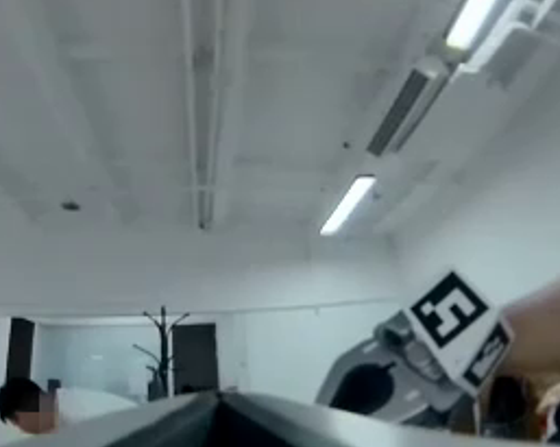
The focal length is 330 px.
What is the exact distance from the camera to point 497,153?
337.9cm

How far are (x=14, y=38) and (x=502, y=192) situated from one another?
4.805 m

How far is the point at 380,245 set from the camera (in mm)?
5346

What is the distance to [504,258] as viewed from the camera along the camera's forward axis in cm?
339.7

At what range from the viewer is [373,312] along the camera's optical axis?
4.867 m

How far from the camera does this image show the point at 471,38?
185.3 cm

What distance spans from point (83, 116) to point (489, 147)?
428.4 cm

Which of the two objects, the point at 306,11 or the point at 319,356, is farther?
the point at 319,356

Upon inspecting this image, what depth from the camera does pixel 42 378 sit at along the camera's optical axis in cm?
455.4

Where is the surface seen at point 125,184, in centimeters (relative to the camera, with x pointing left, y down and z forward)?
(194.3, -51.8, 384.3)

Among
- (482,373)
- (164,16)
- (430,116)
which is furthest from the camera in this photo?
(430,116)

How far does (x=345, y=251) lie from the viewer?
5164 mm

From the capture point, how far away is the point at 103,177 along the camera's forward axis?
3526 millimetres

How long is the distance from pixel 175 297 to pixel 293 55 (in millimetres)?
3381

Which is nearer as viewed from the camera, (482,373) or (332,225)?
(482,373)

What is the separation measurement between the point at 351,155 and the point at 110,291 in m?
3.640

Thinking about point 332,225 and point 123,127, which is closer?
point 123,127

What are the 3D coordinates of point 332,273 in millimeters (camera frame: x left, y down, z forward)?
(-790, 742, 4975)

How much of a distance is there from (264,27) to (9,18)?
74.74 inches

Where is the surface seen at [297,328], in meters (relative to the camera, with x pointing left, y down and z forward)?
(-0.275, 1.458, 4.550)

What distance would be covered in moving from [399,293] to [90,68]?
499.7 cm

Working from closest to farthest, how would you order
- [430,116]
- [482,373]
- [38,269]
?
[482,373] → [430,116] → [38,269]

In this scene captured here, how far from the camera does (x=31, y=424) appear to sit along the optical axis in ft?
3.101
